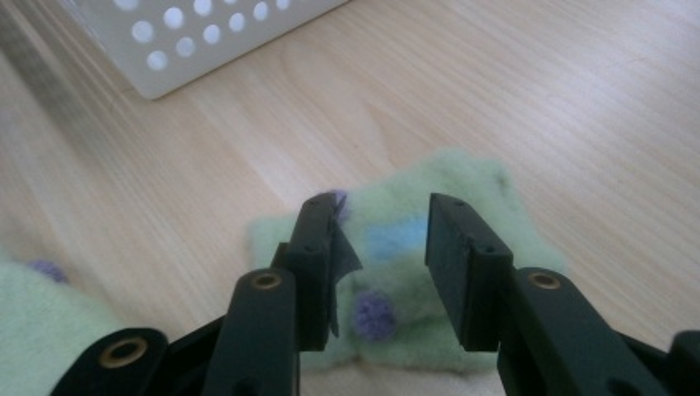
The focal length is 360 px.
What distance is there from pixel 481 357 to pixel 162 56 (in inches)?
7.42

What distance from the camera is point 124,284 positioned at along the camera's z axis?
0.140 metres

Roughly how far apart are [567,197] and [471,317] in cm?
12.4

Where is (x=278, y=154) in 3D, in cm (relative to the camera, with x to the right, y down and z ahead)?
(-3.4, -2.1, 17.3)

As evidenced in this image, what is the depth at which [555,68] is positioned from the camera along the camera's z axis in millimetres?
212

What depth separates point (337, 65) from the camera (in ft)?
0.674

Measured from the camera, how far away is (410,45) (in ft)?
0.710

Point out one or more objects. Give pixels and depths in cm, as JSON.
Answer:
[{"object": "white perforated basket", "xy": [205, 33], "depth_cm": 17.8}]

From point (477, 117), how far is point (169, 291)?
0.167 metres

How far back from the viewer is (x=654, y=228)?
162 mm

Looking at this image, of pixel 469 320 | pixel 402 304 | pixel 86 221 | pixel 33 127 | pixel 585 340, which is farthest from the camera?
pixel 33 127

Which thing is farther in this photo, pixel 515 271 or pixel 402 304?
pixel 402 304

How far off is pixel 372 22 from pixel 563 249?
0.559 feet

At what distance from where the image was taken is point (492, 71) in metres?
0.208

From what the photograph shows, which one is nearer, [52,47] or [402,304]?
[402,304]

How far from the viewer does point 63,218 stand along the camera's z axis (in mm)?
153

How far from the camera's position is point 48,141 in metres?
0.172

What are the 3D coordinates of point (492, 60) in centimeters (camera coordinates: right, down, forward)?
(8.6, -8.2, 21.3)
